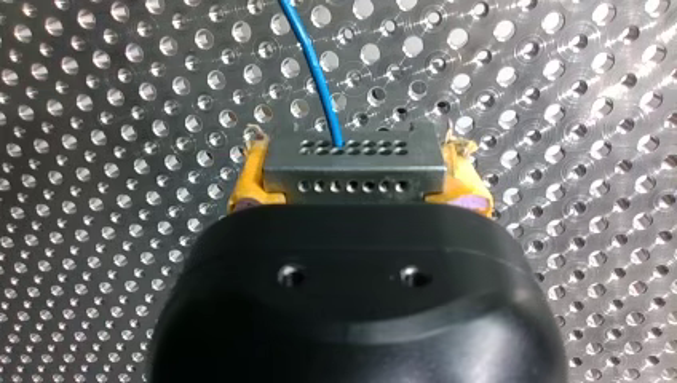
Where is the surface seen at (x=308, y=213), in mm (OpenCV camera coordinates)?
(-5, 3, 89)

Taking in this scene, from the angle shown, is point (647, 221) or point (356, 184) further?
point (647, 221)

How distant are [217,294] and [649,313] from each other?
0.875ft

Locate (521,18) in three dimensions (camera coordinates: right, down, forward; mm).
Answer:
(80, -77, 208)

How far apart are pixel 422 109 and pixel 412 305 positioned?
6.91 inches

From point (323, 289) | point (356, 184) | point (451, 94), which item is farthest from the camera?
point (451, 94)

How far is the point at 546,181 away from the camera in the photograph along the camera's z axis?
237mm

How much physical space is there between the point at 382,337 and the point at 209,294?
0.03m

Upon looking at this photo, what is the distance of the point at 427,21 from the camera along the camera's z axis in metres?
0.21

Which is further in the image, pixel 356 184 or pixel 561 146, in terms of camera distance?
pixel 561 146

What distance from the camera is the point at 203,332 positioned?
7.1 cm

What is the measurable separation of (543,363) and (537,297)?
11 millimetres

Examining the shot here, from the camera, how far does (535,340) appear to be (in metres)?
0.07

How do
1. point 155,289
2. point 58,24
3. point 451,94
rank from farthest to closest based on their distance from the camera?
point 155,289 → point 58,24 → point 451,94

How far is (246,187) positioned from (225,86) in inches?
5.23

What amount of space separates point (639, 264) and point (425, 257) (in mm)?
222

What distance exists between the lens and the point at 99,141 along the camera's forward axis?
0.904 ft

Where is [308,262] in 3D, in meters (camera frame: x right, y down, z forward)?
(-0.005, 0.011, 0.077)

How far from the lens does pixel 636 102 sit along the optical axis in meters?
0.21

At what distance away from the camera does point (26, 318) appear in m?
0.35

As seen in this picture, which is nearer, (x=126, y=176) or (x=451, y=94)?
(x=451, y=94)

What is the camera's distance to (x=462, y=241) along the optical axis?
0.08 m

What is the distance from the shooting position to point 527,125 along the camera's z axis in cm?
22.7
